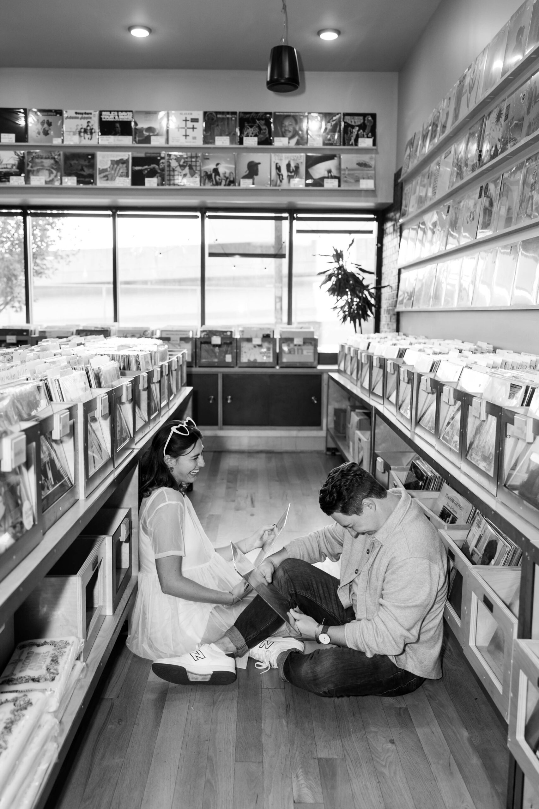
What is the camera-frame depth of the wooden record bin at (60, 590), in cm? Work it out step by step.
Edges: (85, 536), (85, 659)
Actual size across the line of sight ~ 37.4 cm
Size in pixels = 659 - 536 = 123 px
Focal length ~ 670 px
Depth = focal length * actual size / size in pixels = 670 * 37.4 / 123 = 203.7 cm
